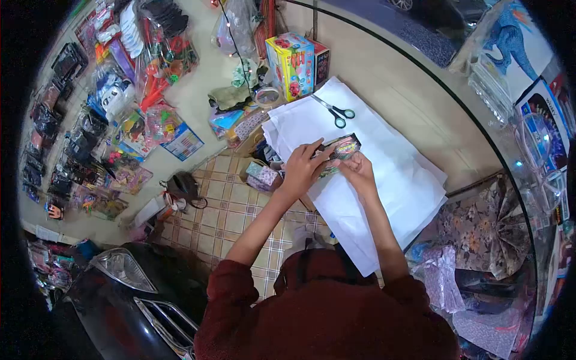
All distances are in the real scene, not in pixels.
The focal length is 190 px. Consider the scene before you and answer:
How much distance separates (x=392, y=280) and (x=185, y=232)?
1661mm

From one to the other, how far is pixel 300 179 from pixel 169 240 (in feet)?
5.427

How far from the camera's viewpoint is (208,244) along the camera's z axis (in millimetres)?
1371

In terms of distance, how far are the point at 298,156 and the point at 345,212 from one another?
191 mm

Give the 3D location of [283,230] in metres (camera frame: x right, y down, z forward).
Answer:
(-0.130, 0.410, 1.404)

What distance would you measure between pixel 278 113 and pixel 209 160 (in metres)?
1.356

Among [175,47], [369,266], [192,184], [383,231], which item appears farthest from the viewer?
[192,184]

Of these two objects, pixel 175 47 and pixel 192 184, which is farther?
pixel 192 184

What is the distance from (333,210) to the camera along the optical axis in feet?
1.524

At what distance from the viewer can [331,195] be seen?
1.556 feet

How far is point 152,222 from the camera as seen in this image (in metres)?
1.319

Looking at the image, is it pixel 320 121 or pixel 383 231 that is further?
pixel 320 121

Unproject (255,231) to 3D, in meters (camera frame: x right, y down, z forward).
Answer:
(-0.097, 0.115, 0.377)

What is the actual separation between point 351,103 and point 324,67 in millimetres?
156

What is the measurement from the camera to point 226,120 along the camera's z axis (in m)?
1.038

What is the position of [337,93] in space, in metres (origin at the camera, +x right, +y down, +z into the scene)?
(0.120, -0.274, 0.541)

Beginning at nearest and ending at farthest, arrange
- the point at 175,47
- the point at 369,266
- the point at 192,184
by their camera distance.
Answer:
the point at 369,266 < the point at 175,47 < the point at 192,184

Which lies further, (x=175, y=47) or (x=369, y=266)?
(x=175, y=47)

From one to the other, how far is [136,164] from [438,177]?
1.729 m

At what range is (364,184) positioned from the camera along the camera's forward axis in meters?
0.366

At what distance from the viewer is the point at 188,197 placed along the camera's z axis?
57.59 inches

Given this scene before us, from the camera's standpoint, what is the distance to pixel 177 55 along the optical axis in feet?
1.860

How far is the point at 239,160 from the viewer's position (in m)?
1.651
